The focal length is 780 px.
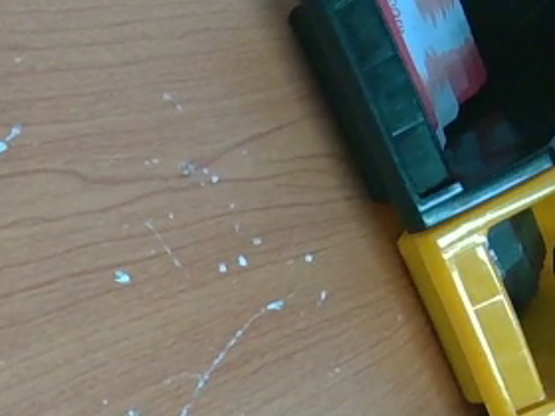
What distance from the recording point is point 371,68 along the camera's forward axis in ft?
1.143

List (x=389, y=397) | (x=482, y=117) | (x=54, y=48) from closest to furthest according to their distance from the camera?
(x=54, y=48) < (x=389, y=397) < (x=482, y=117)

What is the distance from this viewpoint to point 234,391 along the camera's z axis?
0.935 feet

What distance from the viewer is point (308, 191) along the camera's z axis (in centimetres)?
35.4

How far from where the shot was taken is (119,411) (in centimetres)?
23.9

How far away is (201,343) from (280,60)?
143 mm

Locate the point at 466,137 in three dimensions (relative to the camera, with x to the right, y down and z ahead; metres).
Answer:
(0.091, -0.033, 0.416)

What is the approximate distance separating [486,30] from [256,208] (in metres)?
0.227

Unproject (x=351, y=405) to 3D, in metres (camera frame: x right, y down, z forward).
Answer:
(0.032, 0.086, 0.342)

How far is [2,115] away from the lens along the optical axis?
0.232 m

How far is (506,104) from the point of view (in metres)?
0.452

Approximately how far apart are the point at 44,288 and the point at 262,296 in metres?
0.106

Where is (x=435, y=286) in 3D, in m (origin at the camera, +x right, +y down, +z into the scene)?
(0.071, 0.037, 0.376)

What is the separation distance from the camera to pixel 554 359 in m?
0.425

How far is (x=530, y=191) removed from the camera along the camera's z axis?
1.195ft

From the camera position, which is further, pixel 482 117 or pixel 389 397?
pixel 482 117

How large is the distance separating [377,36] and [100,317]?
17.7 centimetres

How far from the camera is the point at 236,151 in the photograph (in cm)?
32.0

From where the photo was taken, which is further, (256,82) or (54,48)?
(256,82)

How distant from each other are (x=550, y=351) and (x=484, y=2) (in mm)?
195

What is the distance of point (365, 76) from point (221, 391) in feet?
0.491

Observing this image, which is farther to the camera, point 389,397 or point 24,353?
point 389,397

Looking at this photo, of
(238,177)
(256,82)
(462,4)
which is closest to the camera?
(238,177)
